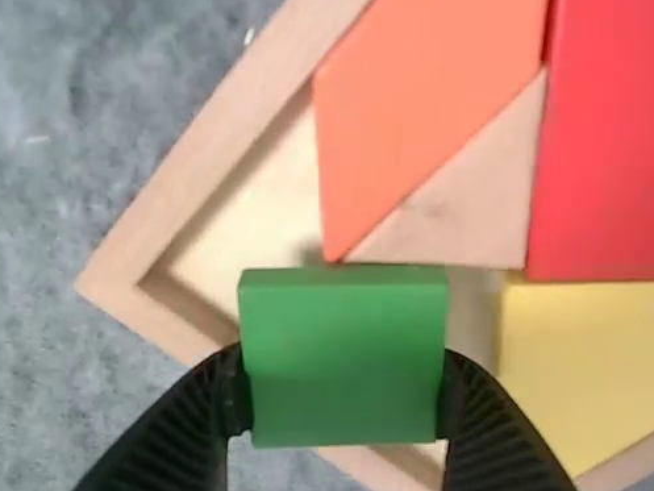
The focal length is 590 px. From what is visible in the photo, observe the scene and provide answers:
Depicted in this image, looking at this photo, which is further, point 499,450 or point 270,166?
point 270,166

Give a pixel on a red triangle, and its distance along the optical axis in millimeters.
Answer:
[649,112], 95 millimeters

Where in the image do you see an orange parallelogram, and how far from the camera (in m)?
(425, 79), 0.096 m

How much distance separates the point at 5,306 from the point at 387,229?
0.280 feet

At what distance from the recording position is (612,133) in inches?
3.80

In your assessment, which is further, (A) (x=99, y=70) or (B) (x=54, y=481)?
(B) (x=54, y=481)

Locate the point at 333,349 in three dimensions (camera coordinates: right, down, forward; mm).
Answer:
(1, 19, 108)

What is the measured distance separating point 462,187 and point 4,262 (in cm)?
9.5

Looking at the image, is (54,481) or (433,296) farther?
(54,481)

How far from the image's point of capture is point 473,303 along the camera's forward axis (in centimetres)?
11.9

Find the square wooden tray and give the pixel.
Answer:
(215, 153)

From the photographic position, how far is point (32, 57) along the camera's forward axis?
0.353 feet

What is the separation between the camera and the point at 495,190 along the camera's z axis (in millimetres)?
103

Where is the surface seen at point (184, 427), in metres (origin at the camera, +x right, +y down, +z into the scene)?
(-0.023, 0.029, 0.096)

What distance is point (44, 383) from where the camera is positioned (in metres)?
0.14

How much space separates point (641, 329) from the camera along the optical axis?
0.369ft

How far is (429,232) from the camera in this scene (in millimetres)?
108

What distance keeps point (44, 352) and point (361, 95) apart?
0.307 ft

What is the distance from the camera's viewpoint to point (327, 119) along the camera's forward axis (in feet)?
0.33

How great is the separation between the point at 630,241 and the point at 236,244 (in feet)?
0.24
